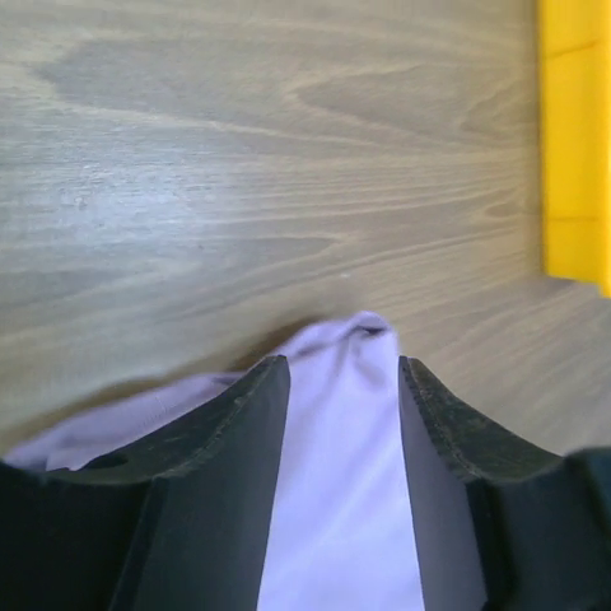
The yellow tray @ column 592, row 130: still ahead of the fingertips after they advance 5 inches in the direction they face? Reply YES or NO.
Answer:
YES
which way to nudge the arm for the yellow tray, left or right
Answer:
right
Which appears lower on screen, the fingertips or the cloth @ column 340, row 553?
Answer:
the cloth @ column 340, row 553
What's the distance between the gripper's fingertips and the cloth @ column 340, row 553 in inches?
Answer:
6.2
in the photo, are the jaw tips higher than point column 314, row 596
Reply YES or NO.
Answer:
YES
